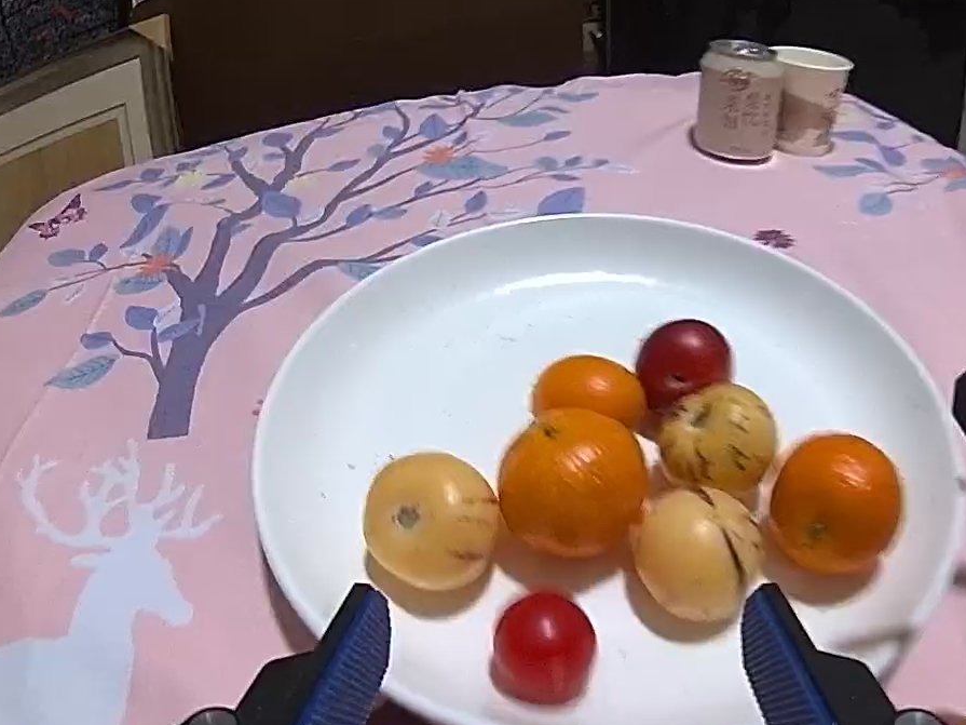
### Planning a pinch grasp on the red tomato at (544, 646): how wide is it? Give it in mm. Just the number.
29

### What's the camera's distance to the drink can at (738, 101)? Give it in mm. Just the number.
444

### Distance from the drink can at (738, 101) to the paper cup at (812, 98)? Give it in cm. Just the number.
7.3

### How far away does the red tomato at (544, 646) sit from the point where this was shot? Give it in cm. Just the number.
17.0

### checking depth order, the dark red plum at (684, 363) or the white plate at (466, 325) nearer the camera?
dark red plum

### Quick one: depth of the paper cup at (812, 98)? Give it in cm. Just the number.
46.1

